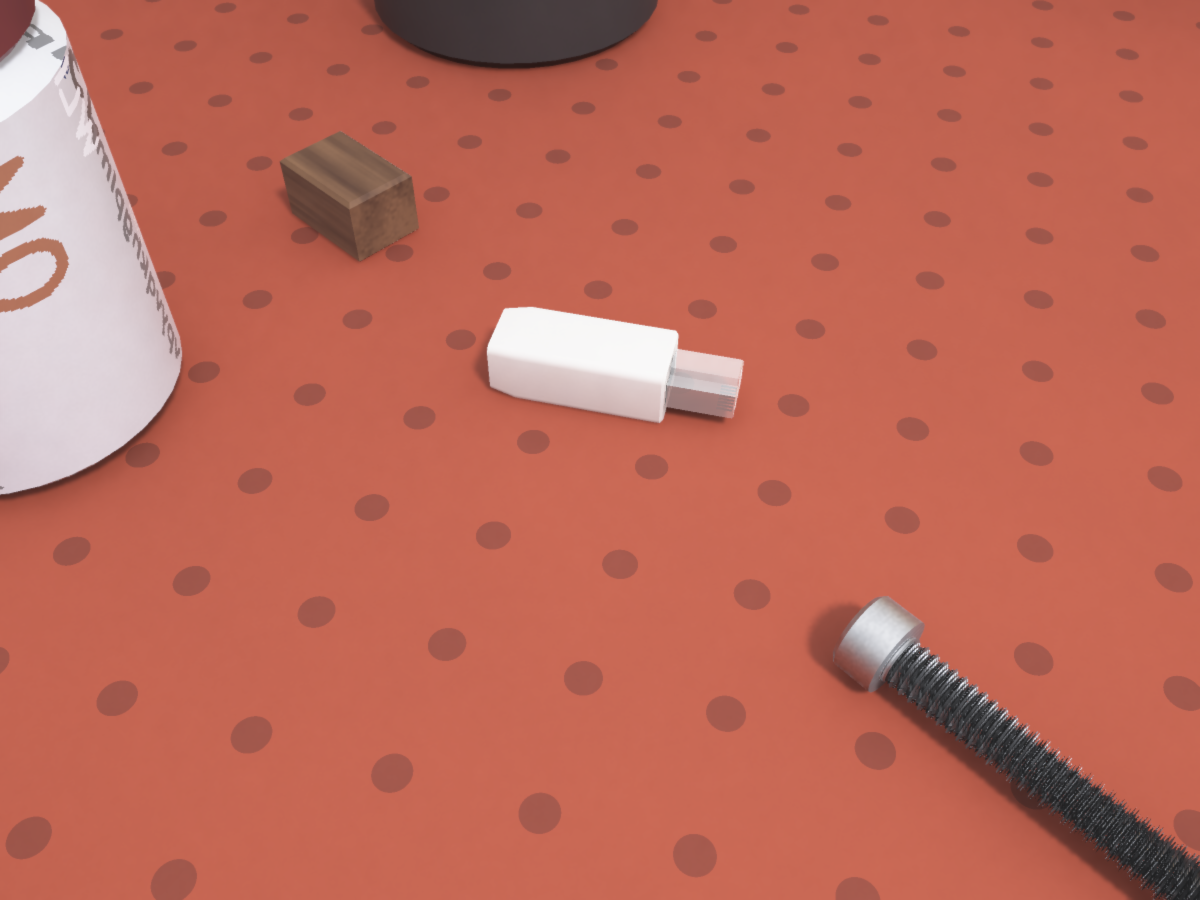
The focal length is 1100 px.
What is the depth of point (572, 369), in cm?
23.3
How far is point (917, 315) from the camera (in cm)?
26.5
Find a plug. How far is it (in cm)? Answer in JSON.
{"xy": [607, 366], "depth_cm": 23.2}
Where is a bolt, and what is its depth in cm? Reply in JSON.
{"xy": [985, 728], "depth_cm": 18.2}
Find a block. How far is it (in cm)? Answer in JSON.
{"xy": [350, 195], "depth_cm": 26.6}
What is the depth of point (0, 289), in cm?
18.9
